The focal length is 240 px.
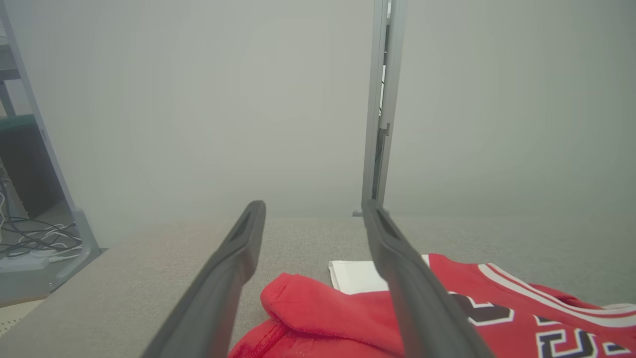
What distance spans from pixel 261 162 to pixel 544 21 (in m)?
0.81

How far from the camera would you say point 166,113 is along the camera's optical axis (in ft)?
2.20

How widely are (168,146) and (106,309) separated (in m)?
0.55

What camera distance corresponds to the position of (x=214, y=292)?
63mm

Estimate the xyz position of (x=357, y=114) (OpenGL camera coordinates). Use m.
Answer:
(0.106, 0.208, -0.659)

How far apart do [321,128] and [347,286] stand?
488mm

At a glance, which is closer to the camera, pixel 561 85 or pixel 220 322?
pixel 220 322

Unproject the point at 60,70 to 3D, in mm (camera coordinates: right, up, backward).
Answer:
(-713, 337, -628)

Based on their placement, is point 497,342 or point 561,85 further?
point 561,85

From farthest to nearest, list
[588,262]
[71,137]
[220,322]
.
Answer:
[71,137] > [588,262] > [220,322]

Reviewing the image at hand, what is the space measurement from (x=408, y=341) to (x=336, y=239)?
327mm

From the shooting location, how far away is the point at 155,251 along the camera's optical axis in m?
0.38

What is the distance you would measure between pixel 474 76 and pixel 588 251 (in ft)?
1.55

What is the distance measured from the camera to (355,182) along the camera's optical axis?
0.74 m

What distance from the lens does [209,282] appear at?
0.215 feet

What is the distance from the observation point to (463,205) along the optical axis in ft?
2.50

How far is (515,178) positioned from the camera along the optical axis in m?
0.72

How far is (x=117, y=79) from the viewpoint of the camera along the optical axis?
637mm

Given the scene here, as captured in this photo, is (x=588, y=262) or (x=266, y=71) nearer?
(x=588, y=262)

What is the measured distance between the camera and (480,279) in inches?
10.91

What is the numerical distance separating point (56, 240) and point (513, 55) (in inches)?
71.41

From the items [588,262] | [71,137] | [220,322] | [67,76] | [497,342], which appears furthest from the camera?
[71,137]

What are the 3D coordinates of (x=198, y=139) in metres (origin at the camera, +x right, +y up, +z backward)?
(-0.347, 0.150, -0.698)
